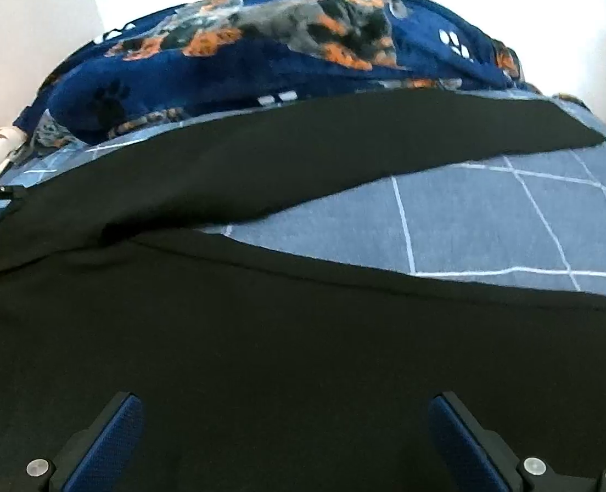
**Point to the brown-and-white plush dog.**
brown-and-white plush dog not visible

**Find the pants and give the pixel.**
287,352

